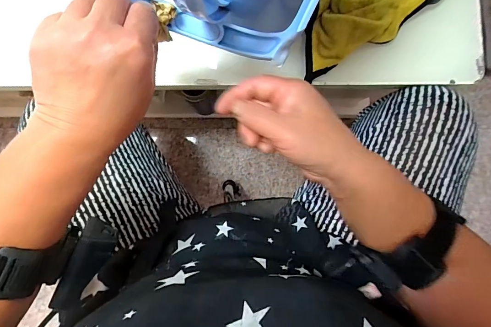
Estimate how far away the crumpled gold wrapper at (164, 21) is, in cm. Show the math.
Endpoints: (162, 2), (168, 41)
Real size ≈ 3.7 cm
Size in the image = √((168 − 162)² + (41 − 2)²) = 39 px
Focal length ≈ 310 px
Distance from the camera = focal length × real size ÷ size in the image = 310 × 3.7 ÷ 39 = 29.4 cm
